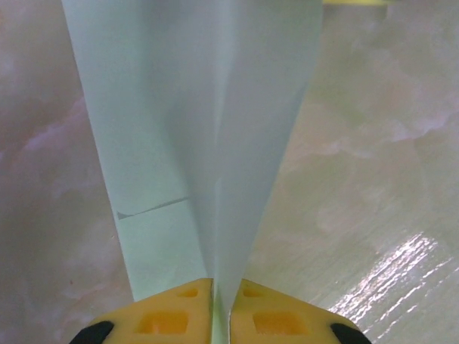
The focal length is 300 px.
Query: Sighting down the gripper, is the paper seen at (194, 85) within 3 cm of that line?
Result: no
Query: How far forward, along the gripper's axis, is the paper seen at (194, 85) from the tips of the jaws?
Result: approx. 49 mm
